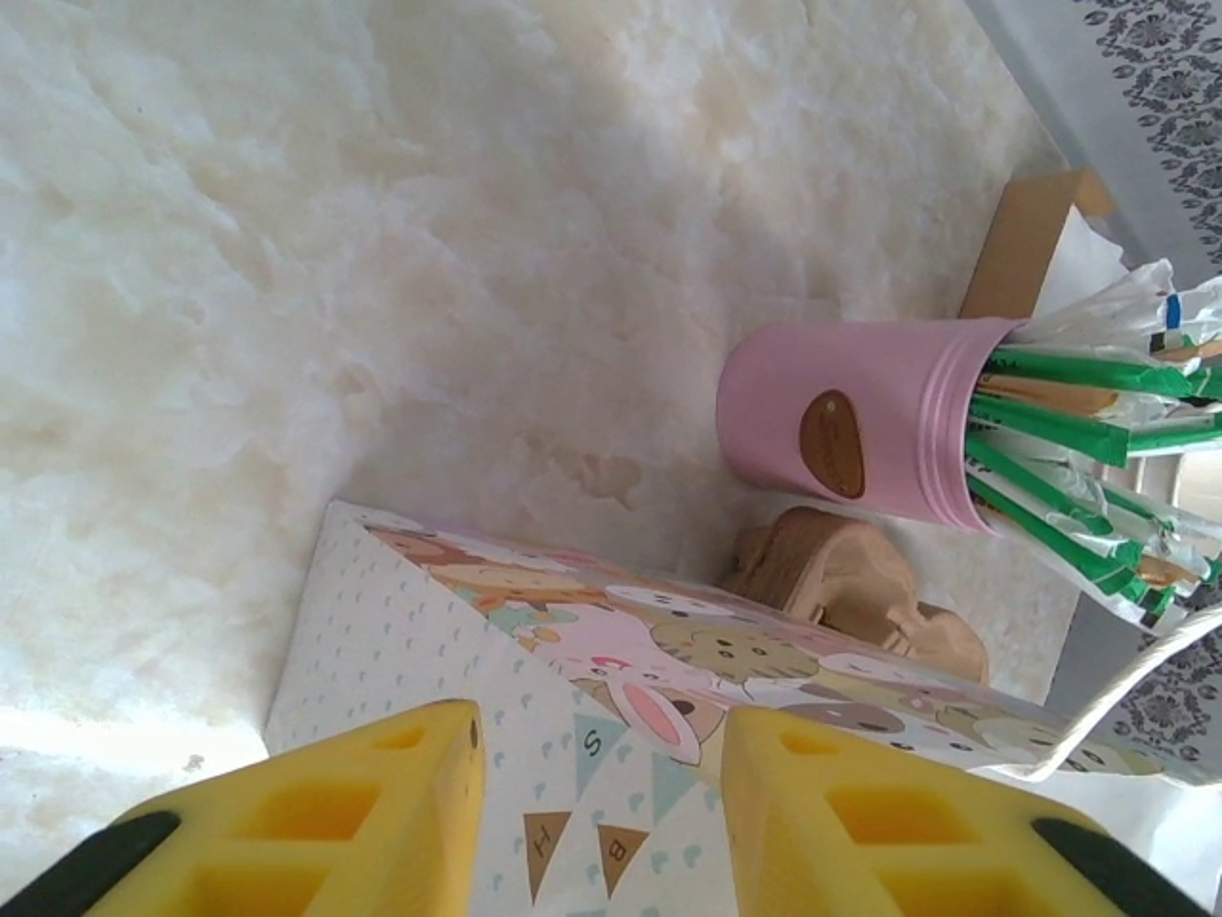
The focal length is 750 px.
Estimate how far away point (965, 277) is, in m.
0.573
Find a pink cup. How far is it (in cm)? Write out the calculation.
Position in the image: (833, 411)
Endpoints: (844, 502), (873, 322)
Size in the image = sqrt((873 - 844)**2 + (502 - 322)**2) = 182 px
Physical size ~ 9.4 cm
Depth = focal length * physical size / size in the image = 750 * 9.4 / 182 = 38.7 cm
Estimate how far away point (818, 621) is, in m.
0.455
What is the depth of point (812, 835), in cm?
6.1
